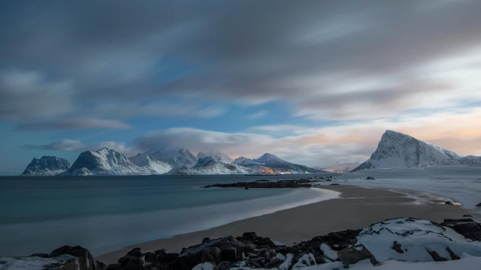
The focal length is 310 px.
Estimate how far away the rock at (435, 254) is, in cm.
498.4
